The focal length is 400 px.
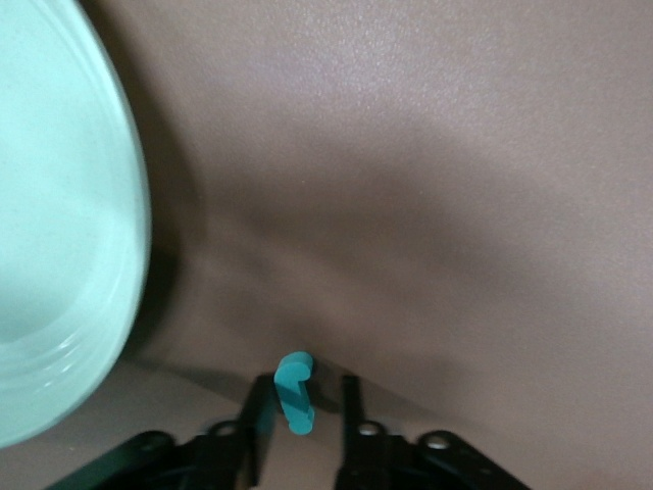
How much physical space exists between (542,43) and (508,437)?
143mm

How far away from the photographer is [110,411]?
0.17m

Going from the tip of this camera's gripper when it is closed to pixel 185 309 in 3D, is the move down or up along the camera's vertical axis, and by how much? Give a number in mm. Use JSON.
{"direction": "up", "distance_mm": 39}

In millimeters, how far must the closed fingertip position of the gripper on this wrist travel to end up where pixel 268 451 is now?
29

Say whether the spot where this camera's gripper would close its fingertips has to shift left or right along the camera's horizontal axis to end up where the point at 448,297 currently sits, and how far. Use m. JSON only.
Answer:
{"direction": "right", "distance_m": 0.053}

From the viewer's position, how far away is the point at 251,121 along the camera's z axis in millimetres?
128

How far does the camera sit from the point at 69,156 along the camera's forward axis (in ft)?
0.42

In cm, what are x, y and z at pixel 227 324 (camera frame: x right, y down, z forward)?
(-3.9, 2.8, 15.0)

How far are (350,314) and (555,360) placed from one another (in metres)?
0.08

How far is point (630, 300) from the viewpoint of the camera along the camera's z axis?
137 mm

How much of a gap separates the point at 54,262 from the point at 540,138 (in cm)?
17.1

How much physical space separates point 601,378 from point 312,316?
0.11 meters

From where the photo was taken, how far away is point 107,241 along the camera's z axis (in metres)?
0.13

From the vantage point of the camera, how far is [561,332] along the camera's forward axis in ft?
0.47

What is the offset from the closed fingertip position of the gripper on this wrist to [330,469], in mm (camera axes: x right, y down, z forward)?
(11, 32, 5)

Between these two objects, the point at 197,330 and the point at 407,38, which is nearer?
the point at 407,38

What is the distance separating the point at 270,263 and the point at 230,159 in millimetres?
39

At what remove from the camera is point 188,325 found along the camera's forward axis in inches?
5.96

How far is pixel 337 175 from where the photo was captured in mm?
131

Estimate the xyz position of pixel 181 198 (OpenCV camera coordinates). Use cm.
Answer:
(-5.1, -1.8, 13.6)

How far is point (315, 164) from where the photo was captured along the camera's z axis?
130 millimetres

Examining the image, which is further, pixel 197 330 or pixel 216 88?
pixel 197 330

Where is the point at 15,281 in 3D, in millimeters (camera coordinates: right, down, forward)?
(-116, 12, 145)

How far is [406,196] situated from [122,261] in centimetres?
9.6
